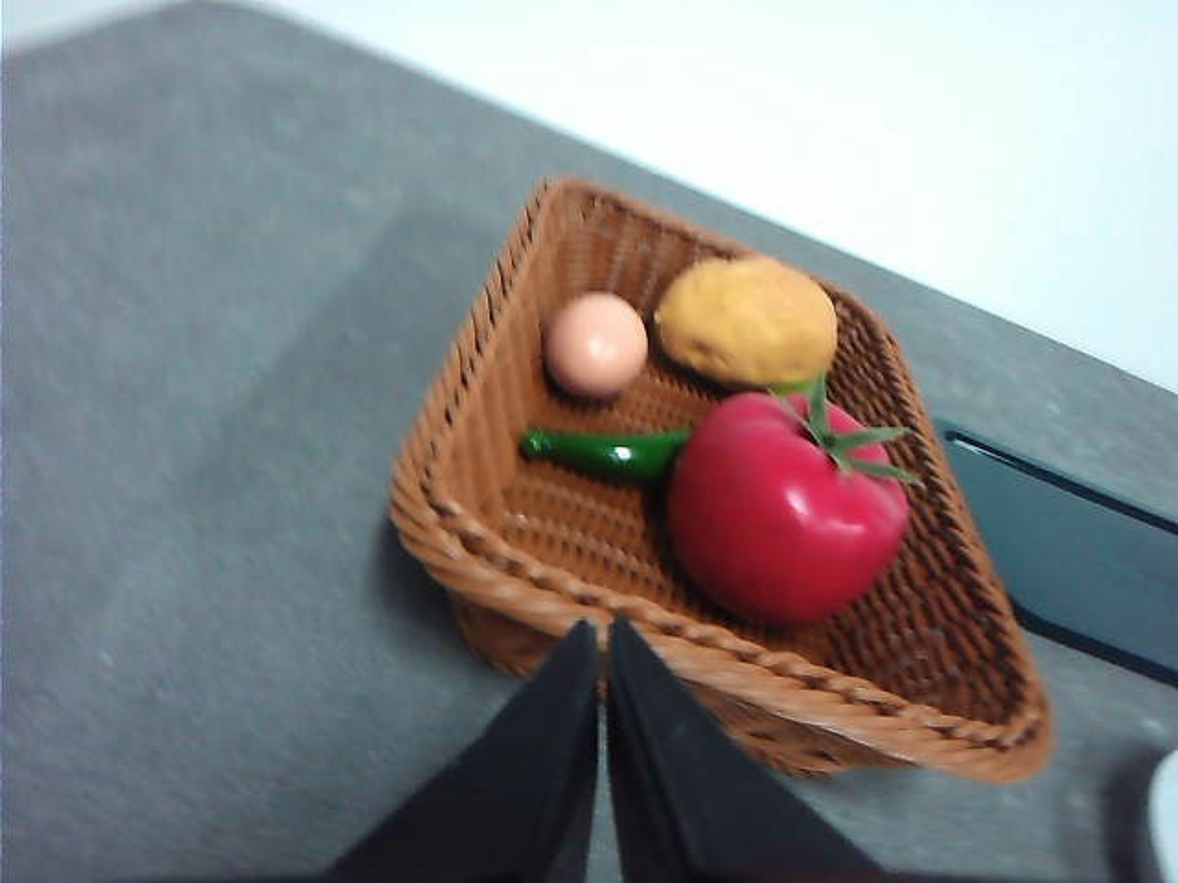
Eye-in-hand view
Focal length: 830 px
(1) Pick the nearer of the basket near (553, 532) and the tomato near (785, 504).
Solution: the tomato
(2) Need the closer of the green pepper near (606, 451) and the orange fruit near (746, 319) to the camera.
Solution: the green pepper
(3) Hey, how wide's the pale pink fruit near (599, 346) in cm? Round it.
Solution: approximately 5 cm
